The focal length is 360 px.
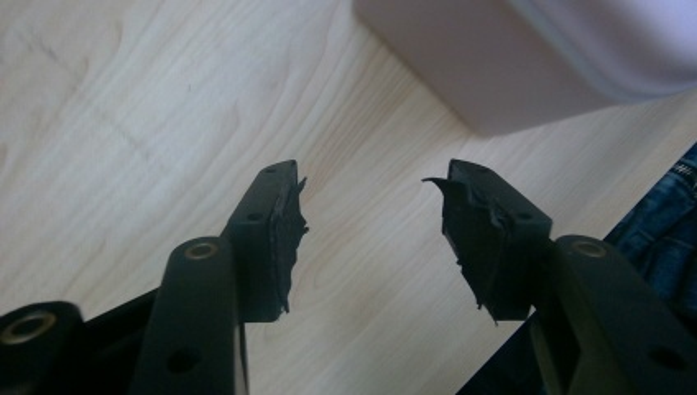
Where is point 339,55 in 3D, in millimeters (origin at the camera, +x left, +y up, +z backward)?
(6, 99, -248)

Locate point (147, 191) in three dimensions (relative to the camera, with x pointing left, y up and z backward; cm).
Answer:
(14.0, 0.4, -24.7)

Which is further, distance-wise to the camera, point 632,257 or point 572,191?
point 632,257

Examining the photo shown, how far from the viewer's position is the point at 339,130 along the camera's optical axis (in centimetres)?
24.9

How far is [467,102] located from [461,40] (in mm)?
58

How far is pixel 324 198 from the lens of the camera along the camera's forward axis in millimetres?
251

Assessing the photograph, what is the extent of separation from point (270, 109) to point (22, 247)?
19.8 cm

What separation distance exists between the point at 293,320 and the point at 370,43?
0.202m

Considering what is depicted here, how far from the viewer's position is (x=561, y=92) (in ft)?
0.476

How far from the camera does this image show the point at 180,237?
0.819ft

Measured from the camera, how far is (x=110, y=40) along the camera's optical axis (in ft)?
0.802

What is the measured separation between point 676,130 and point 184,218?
0.360 m

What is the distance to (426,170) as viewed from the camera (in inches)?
9.93

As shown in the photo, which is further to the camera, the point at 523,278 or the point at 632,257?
the point at 632,257

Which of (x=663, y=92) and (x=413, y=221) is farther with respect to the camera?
(x=413, y=221)

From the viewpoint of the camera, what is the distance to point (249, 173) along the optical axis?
0.814 feet

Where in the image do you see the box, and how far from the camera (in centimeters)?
(502, 74), 16.7 centimeters

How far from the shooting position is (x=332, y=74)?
24.8cm
